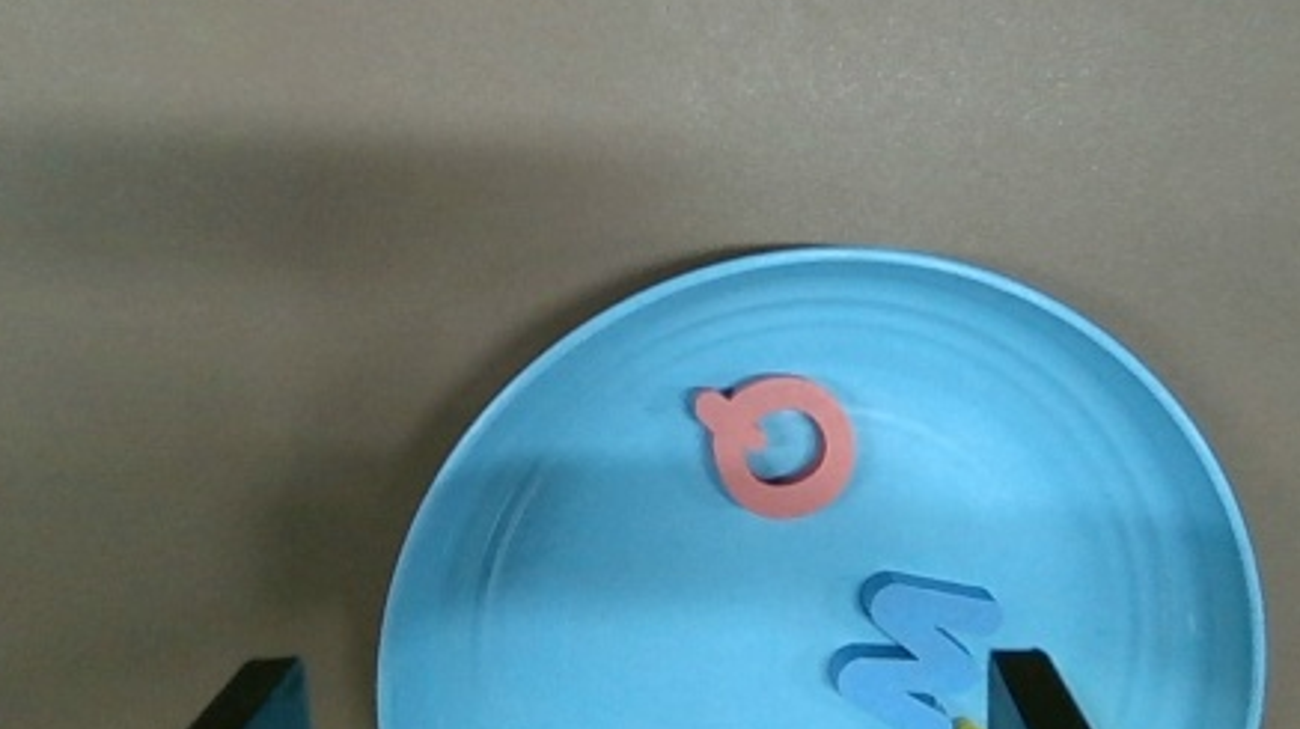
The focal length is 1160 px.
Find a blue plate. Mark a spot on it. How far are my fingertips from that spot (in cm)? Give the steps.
Where the fingertips would meet: at (649, 667), depth: about 16.4 cm
Blue plate: at (572, 662), depth: about 26.3 cm
Ahead = object depth - fingertip depth = 26.3 - 16.4 = 9.9 cm
Right of the fingertips: about -2.4 cm
Down from the fingertips: about 3.5 cm
Total distance = sqrt(ahead^2 + right^2 + down^2) = sqrt(9.9^2 + (-2.4)^2 + 3.5^2) = 10.8 cm
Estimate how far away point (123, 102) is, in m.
0.253
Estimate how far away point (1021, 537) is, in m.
0.271
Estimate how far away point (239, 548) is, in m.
0.263
